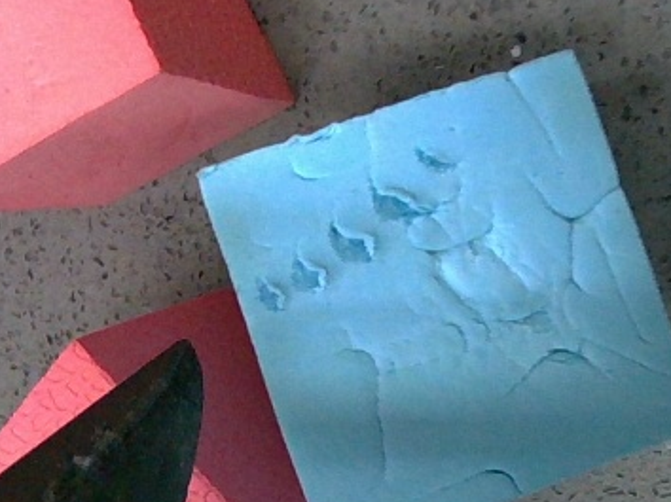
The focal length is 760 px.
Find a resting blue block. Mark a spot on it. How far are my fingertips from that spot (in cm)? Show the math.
Where the fingertips would meet: at (504, 394), depth ≈ 10.2 cm
Resting blue block: at (436, 262), depth ≈ 10.6 cm
Ahead = object depth - fingertip depth = 10.6 - 10.2 = 0.4 cm
Right of the fingertips ≈ -0.9 cm
Down from the fingertips ≈ -1.8 cm
Total distance = sqrt(ahead^2 + right^2 + down^2) = sqrt(0.4^2 + (-0.9)^2 + (-1.8)^2) = 2.1 cm
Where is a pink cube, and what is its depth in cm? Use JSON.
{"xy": [50, 38], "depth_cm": 12.3}
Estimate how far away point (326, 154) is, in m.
0.105
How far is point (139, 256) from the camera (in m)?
0.186
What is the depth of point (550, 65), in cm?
10.8
